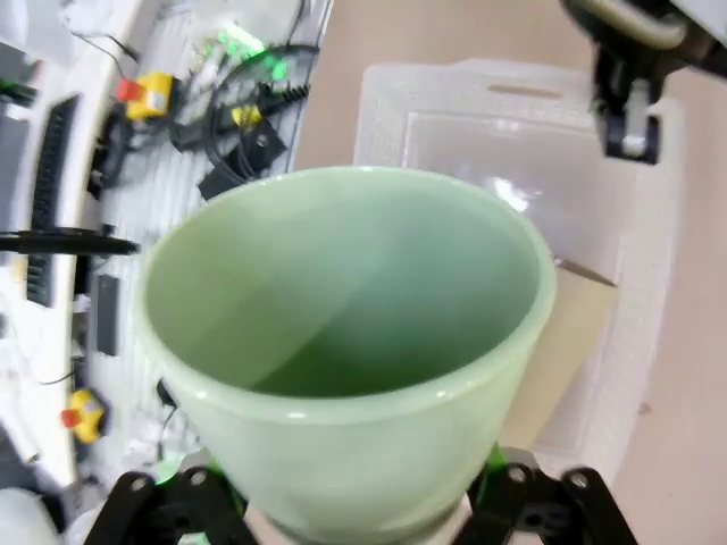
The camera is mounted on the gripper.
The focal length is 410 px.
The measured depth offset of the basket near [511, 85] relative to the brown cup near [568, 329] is 9.4 centimetres.
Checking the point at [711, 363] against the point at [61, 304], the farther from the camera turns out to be the point at [61, 304].
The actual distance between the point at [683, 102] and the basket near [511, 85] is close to 16.1 centimetres.
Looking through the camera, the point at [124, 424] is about 67.3 centimetres away.
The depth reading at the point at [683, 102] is 25.6 centimetres.
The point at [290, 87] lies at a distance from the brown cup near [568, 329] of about 48.4 centimetres.
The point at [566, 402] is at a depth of 30.0 centimetres.
